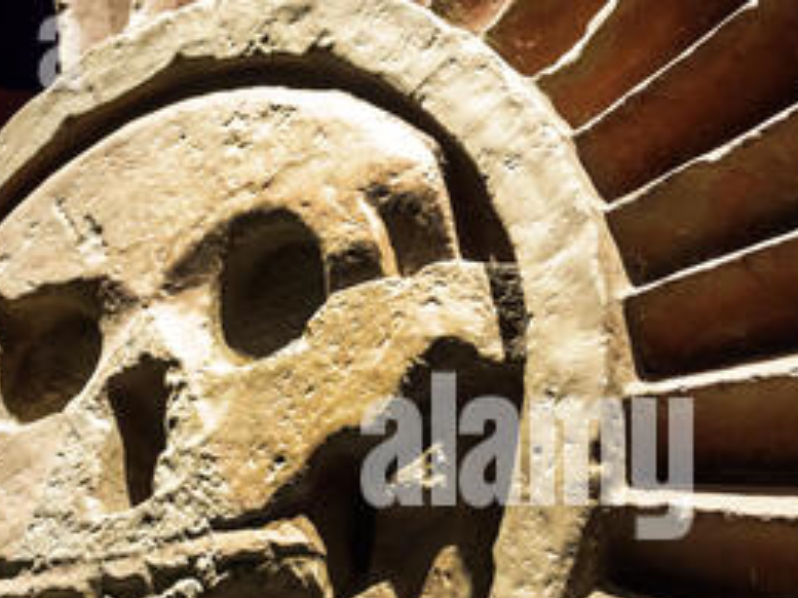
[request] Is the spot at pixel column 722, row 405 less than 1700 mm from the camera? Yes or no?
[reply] yes
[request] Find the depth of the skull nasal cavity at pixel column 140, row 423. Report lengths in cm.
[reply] 140.0 cm
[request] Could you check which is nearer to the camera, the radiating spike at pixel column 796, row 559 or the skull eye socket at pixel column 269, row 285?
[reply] the radiating spike
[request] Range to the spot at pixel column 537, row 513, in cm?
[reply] 120.8 cm
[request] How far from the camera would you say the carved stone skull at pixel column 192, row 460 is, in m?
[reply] 1.323 m
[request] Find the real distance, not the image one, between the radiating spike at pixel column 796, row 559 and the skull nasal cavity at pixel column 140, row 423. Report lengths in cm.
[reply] 46.6 cm
